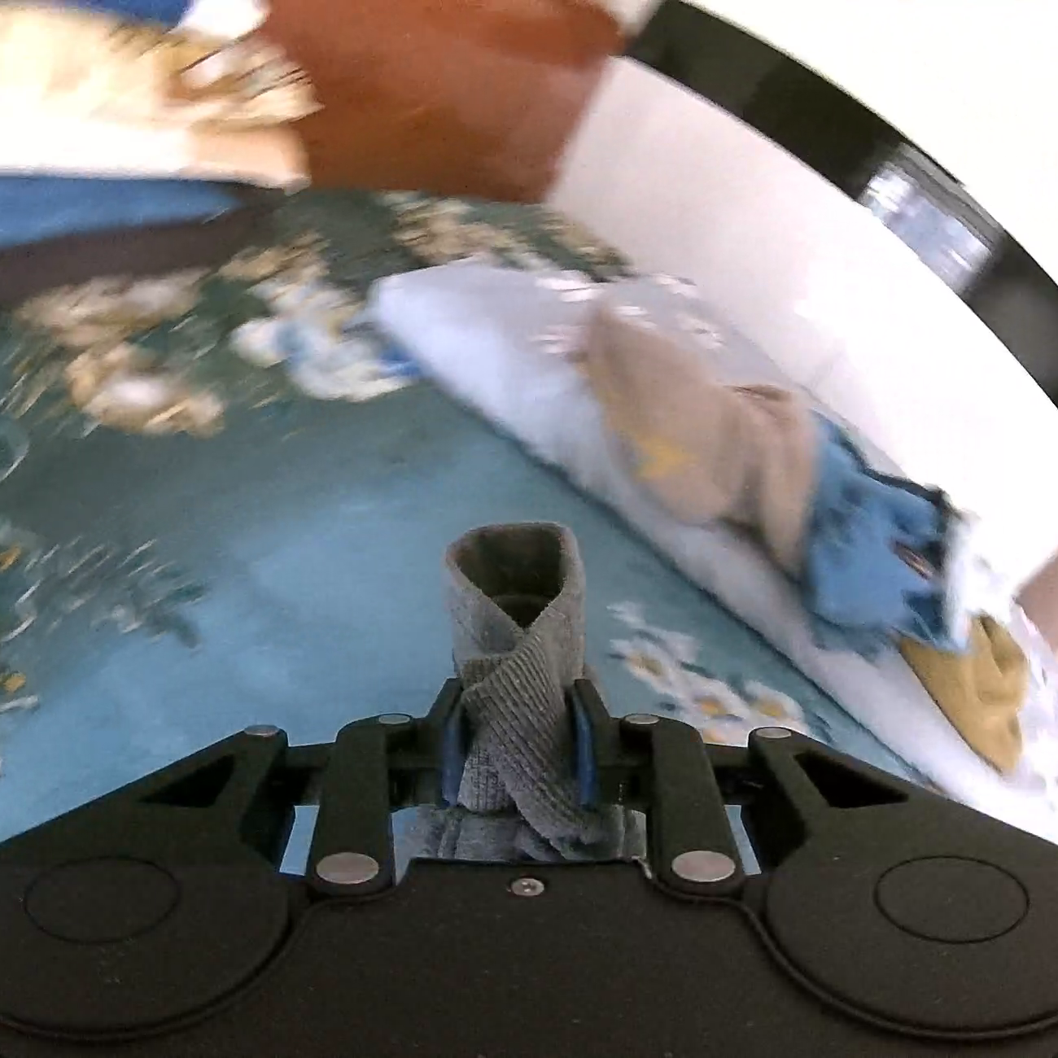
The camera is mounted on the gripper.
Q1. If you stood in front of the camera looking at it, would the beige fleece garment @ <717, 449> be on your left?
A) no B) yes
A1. B

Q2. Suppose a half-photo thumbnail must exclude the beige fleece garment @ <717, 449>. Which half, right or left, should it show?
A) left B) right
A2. A

